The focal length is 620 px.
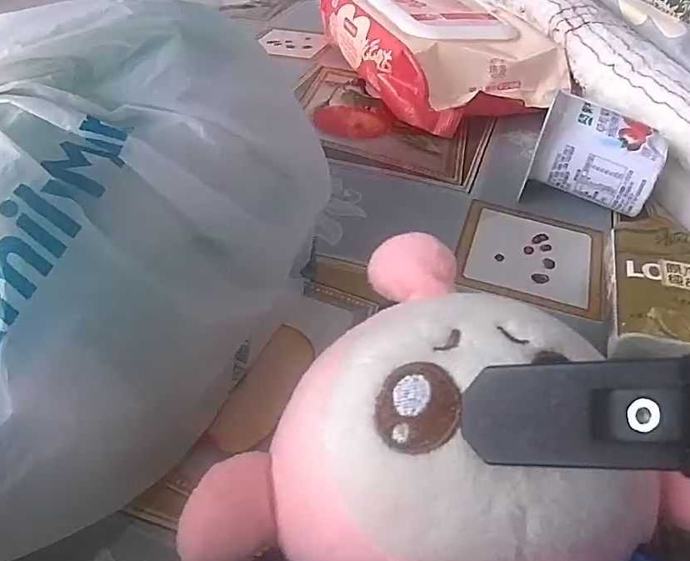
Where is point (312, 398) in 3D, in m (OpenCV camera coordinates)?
(-0.007, 0.023, 0.123)

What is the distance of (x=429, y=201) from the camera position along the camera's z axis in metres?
0.302

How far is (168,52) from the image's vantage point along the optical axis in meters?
0.198

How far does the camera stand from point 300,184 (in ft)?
0.733

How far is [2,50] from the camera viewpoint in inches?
6.97

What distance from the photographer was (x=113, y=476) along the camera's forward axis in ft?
0.494

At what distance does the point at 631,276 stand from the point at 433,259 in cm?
9.6

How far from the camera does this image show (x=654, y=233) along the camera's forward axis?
0.799 ft

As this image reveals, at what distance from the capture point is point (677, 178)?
0.987 ft

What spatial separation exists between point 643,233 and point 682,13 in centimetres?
38.7

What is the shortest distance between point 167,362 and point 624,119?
0.789 feet

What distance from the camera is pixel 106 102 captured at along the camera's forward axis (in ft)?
0.613

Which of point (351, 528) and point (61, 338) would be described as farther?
point (61, 338)

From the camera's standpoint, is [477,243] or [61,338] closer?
[61,338]

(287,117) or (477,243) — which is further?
(477,243)

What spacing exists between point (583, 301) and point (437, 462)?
0.171 metres

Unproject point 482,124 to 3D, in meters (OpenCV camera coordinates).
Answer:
(0.080, -0.097, 0.367)

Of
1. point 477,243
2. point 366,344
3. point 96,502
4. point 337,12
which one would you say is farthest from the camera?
point 337,12

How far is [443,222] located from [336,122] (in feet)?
0.373

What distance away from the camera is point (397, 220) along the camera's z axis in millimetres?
289

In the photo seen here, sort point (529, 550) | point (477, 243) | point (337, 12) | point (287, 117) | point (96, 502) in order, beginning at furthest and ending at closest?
point (337, 12)
point (477, 243)
point (287, 117)
point (96, 502)
point (529, 550)

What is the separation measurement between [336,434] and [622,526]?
0.193 feet

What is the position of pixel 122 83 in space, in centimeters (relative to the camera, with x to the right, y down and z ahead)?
(-7.5, -6.7, 19.2)
